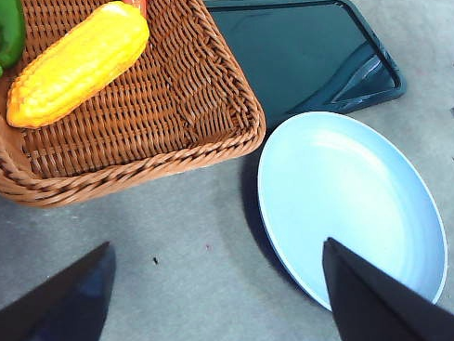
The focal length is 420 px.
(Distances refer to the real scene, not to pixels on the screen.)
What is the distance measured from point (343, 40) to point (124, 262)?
15.54 inches

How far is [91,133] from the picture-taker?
32.2 cm

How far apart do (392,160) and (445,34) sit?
0.345 m

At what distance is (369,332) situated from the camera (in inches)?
3.69

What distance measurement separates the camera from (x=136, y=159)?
32.9cm

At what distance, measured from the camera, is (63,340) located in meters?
0.092

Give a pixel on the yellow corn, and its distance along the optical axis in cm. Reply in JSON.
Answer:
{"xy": [79, 63], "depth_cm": 29.1}

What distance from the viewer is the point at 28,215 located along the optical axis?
0.948 feet

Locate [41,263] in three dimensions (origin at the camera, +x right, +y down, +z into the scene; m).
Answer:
(-0.122, 0.061, 0.279)

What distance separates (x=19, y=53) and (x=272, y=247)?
245 mm

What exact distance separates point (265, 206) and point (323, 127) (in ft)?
0.406

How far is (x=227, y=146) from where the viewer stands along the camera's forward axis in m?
0.301

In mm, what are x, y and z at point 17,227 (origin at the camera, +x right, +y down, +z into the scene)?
(-140, 38, 282)

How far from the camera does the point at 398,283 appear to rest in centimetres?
9.4

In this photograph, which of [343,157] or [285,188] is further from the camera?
[343,157]

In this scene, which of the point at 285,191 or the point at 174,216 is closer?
the point at 174,216

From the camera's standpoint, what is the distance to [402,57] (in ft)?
1.900

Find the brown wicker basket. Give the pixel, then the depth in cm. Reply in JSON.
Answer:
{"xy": [134, 180], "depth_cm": 26.3}

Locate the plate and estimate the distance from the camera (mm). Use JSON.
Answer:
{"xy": [352, 196], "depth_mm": 422}

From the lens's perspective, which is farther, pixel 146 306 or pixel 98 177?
pixel 146 306
